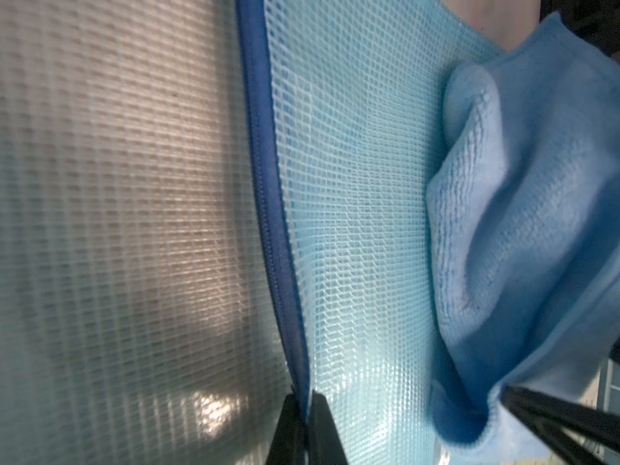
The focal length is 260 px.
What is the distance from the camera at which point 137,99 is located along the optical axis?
64 millimetres

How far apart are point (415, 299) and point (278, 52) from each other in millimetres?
110

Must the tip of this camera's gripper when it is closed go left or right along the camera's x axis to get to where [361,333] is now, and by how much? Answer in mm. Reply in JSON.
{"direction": "right", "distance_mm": 24}

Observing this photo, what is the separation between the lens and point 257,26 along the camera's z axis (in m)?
0.076

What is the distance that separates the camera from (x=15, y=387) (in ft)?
0.179

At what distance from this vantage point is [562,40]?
13.1 cm

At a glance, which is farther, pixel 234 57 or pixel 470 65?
pixel 470 65

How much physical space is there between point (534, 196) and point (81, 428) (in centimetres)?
18.0

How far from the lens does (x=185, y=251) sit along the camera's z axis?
73 mm

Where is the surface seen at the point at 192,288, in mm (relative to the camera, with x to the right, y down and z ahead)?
(-35, 16, 75)

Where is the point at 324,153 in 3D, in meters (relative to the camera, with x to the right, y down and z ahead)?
(0.005, -0.026, 0.092)

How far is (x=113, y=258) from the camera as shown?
6.3cm

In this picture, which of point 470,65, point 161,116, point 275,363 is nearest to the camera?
point 161,116

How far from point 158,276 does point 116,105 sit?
0.040 metres

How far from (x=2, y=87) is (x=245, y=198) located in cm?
5.3

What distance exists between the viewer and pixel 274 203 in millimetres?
84

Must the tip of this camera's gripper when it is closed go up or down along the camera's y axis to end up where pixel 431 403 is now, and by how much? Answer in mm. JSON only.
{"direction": "down", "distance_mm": 33}

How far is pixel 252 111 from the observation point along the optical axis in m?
0.078

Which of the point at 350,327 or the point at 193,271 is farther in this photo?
the point at 350,327

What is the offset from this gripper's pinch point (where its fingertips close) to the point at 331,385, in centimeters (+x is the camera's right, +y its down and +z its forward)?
(1.1, 0.4, 1.1)

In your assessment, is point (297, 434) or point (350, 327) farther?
point (350, 327)

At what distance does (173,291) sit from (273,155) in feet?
0.157

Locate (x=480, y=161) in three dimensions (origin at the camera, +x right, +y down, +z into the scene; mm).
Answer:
(74, -29, 117)

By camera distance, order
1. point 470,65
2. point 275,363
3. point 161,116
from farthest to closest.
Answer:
point 470,65 → point 275,363 → point 161,116

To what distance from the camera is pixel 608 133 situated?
0.115 m

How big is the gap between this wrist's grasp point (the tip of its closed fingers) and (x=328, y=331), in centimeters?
2.2
